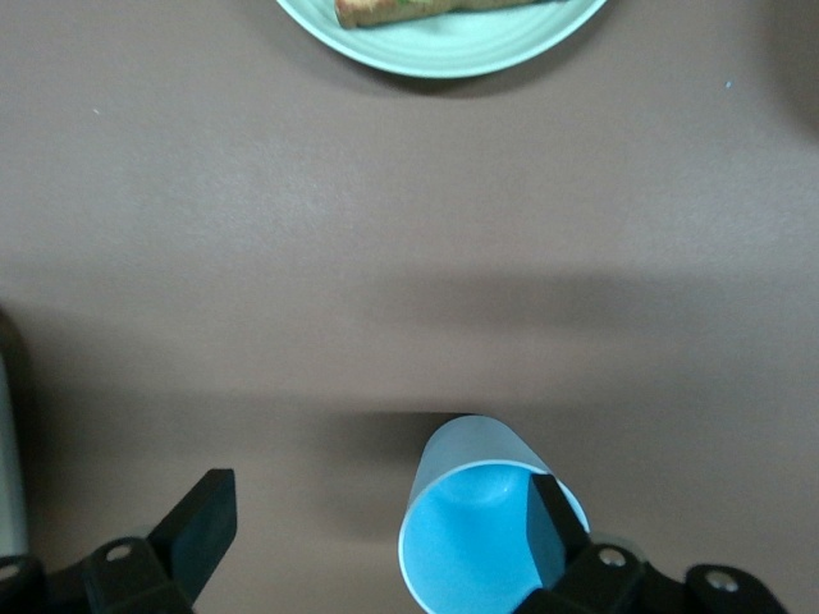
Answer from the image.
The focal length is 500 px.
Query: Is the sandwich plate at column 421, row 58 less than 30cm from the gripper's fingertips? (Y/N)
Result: Y
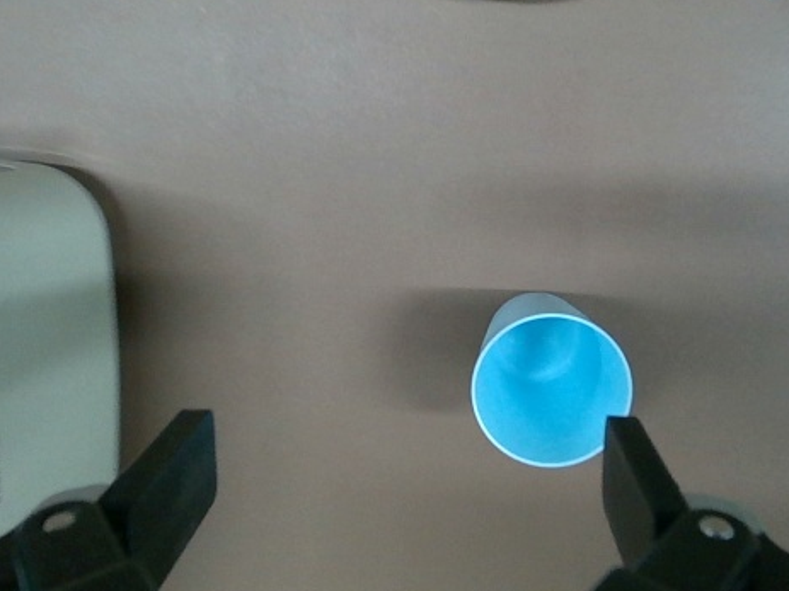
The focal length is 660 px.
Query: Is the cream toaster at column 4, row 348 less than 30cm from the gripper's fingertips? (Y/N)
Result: Y
